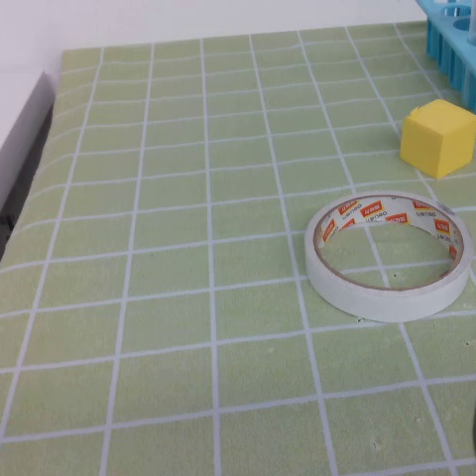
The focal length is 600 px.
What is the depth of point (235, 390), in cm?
30.3
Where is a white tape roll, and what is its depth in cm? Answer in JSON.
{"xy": [386, 304], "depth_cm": 32.6}
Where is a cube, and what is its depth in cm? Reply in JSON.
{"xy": [438, 129], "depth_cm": 42.3}
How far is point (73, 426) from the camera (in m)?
0.29
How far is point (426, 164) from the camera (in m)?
0.44
